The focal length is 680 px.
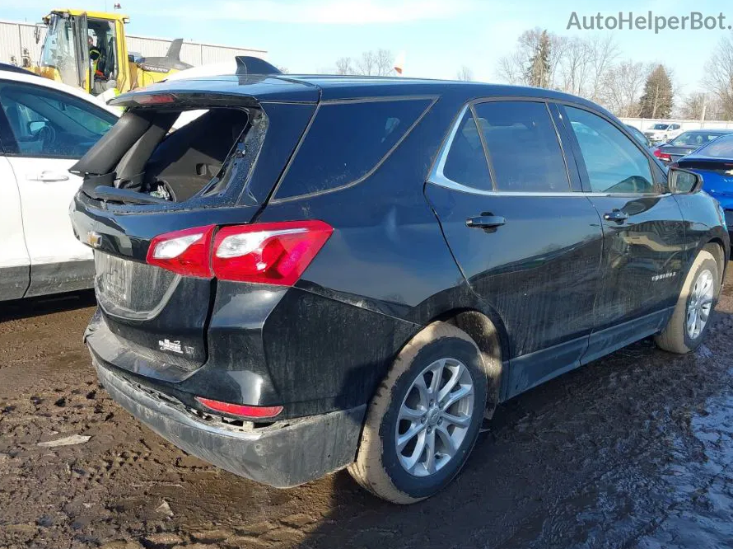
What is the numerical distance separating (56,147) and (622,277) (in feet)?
12.8

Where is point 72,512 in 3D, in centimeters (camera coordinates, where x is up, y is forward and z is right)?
(-99, 282, -122)

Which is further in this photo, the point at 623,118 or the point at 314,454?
the point at 623,118

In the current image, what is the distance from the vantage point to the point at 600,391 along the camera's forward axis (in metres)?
4.18

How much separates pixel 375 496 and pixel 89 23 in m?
14.2

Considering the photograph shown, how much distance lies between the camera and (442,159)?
289cm

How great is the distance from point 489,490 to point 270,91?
6.45 feet

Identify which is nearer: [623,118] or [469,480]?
[469,480]

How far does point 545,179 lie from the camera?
133 inches

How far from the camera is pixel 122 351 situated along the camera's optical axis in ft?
9.15

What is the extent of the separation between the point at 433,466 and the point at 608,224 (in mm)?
1661

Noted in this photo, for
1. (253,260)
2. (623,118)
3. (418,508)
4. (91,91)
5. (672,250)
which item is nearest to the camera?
(253,260)

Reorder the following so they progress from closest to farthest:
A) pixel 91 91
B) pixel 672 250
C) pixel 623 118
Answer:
pixel 672 250 < pixel 91 91 < pixel 623 118

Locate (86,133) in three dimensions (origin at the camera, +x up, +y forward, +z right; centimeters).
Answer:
(105, 514, -208)

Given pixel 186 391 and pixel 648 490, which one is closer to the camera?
pixel 186 391

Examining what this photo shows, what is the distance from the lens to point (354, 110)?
2692mm

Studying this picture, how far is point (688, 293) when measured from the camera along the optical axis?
15.0ft

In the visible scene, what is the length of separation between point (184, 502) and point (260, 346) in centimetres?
106

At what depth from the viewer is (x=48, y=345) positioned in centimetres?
472

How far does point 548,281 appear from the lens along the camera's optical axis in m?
3.26

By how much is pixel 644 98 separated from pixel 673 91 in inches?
112

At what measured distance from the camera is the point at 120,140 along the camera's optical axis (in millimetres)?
3189

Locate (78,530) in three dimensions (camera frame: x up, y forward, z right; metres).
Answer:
(-1.02, 2.70, -1.14)
